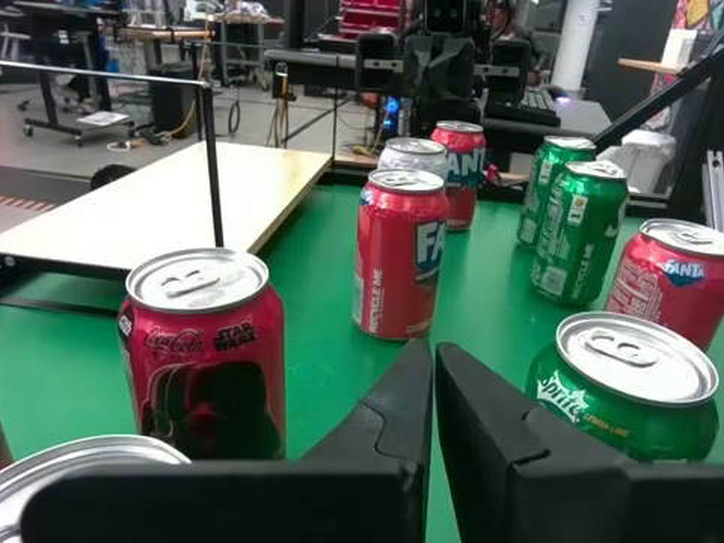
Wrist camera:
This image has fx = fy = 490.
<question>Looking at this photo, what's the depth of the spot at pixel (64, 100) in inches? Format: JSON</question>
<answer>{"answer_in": 166.8}</answer>
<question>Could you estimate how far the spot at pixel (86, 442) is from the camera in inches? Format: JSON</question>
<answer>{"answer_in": 5.0}</answer>
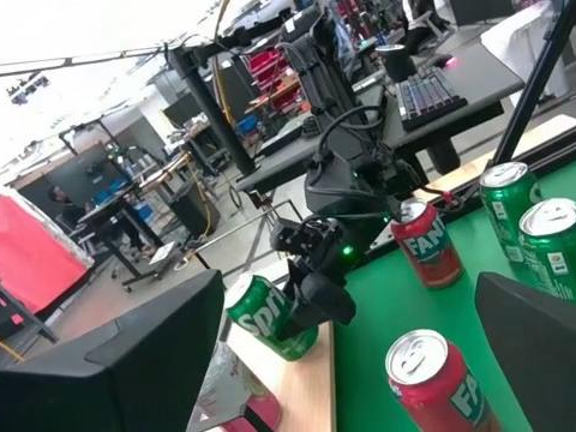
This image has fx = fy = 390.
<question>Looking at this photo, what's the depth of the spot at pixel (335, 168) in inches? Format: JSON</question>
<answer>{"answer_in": 16.6}</answer>
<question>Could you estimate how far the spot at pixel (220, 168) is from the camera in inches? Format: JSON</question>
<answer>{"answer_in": 221.5}</answer>
